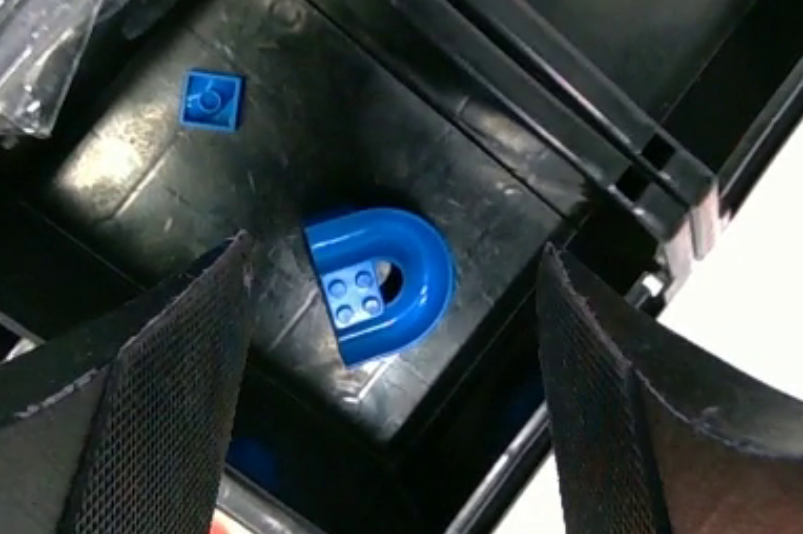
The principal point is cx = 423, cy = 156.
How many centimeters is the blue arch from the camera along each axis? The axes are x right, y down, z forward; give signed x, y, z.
[-1.4, 3.6, 24.0]
